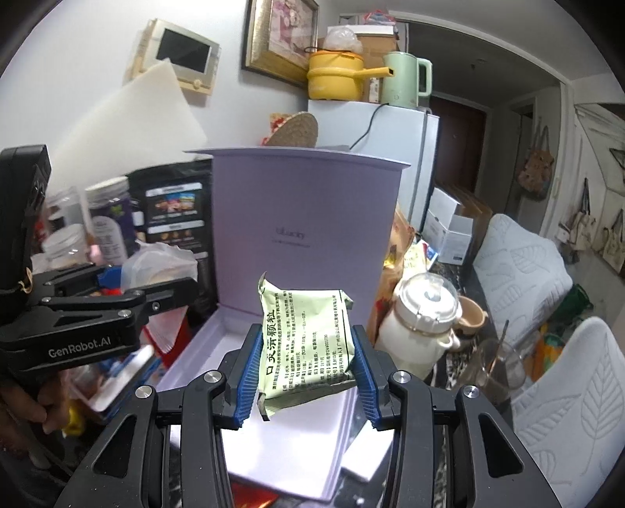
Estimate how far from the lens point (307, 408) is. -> 0.275 m
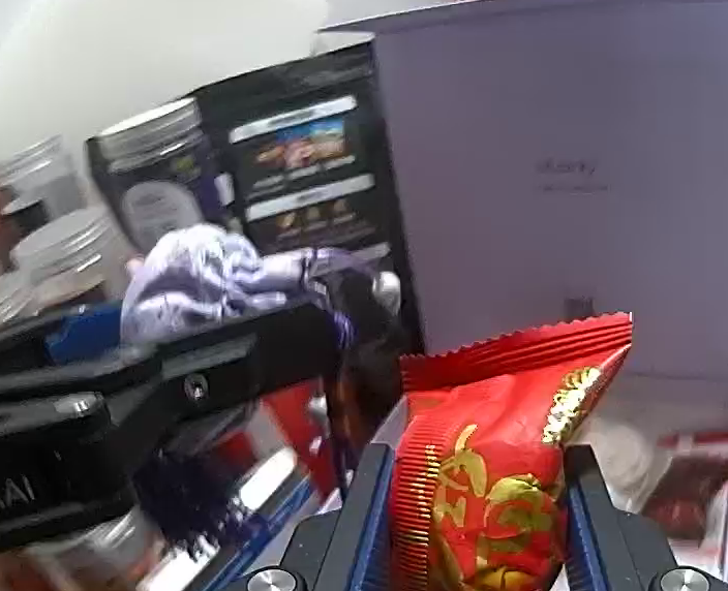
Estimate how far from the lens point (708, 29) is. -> 0.259 m
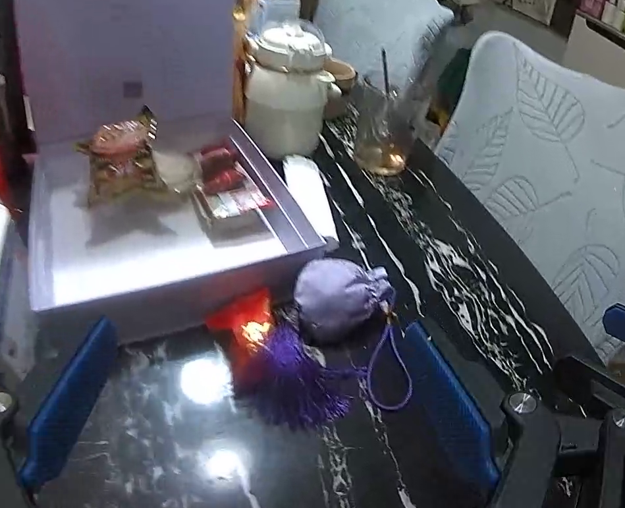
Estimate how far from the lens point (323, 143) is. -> 0.537 m
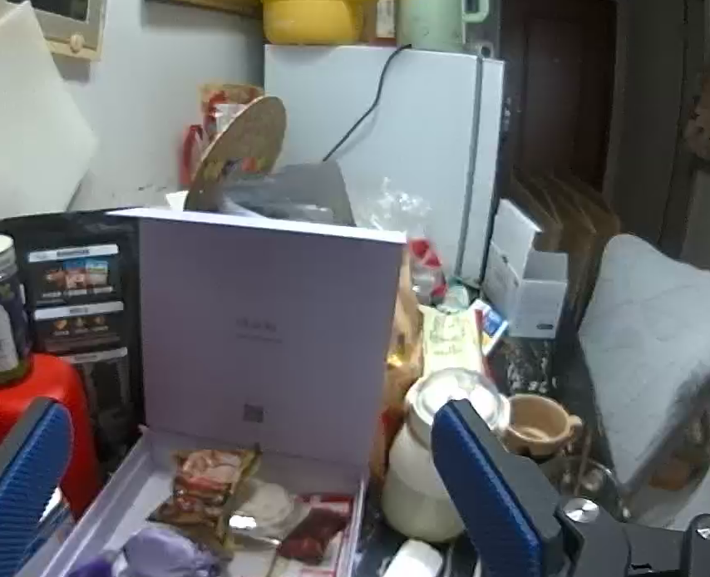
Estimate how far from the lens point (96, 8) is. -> 0.561 m
